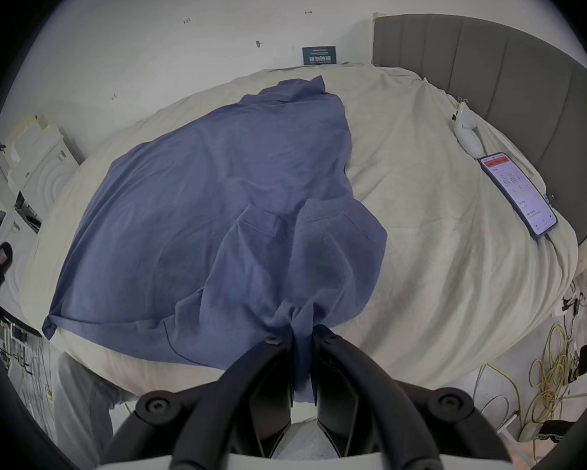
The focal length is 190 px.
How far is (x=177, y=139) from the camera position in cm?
35.2

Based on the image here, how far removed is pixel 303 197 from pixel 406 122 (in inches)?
9.86

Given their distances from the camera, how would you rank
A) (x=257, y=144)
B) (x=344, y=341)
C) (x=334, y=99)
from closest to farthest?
(x=344, y=341), (x=257, y=144), (x=334, y=99)

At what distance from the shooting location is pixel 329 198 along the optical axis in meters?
0.190

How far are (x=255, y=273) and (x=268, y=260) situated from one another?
16 millimetres

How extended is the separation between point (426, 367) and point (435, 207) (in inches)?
6.07

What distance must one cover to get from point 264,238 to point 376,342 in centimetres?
11.9

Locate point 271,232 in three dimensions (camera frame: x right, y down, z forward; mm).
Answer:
(-18, -2, 164)

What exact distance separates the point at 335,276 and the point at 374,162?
172 mm

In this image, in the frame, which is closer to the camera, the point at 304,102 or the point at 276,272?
the point at 276,272

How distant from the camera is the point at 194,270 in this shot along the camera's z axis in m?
0.176

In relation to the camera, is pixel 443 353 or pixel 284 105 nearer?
pixel 443 353

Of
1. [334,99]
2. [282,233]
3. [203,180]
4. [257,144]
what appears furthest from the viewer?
[334,99]

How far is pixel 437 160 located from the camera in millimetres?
207

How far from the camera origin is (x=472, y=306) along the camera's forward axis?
10.8 cm

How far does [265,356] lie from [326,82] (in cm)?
59.8

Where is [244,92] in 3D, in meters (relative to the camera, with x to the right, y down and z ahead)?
(-0.155, -0.430, 0.477)

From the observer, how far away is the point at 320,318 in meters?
0.107

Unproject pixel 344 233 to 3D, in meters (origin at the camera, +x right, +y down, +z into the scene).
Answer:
(0.035, -0.001, 0.130)

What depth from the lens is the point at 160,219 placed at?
225 mm

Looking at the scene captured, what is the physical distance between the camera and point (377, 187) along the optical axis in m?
0.196

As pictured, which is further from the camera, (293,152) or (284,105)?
(284,105)

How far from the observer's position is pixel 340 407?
0.187 ft
